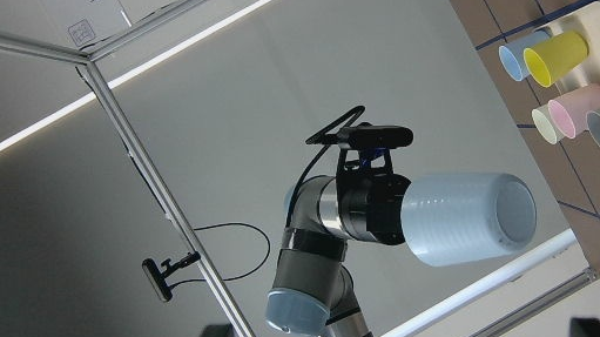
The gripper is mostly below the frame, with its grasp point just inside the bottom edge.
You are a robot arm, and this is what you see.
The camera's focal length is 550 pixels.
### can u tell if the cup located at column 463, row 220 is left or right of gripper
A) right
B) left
A) right

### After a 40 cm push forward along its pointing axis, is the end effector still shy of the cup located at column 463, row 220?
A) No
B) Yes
A) No

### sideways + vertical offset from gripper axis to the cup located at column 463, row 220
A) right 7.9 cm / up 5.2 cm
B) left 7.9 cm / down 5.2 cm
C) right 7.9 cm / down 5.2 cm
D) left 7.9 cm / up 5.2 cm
C) right 7.9 cm / down 5.2 cm

